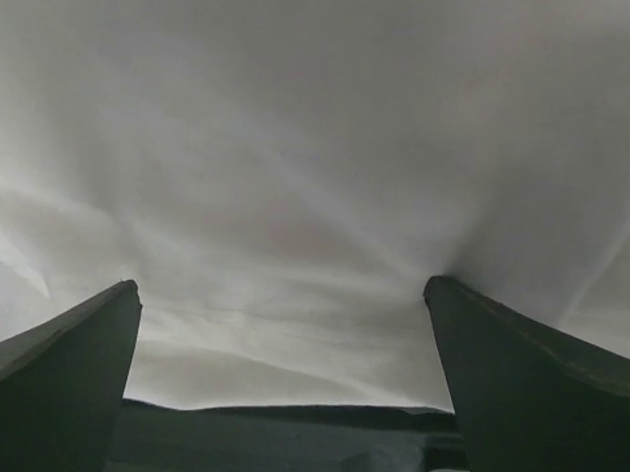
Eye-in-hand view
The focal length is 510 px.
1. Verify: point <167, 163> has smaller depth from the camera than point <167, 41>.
Nope.
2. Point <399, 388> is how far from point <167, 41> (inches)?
Roughly 5.0 inches.
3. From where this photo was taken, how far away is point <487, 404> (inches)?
Roughly 4.4 inches.
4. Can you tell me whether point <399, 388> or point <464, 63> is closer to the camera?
Point <464, 63>.
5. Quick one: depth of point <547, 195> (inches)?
Roughly 4.8 inches.
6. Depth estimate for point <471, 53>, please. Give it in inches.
Roughly 4.0 inches.
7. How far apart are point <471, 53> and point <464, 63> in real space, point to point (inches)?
Roughly 0.1 inches.
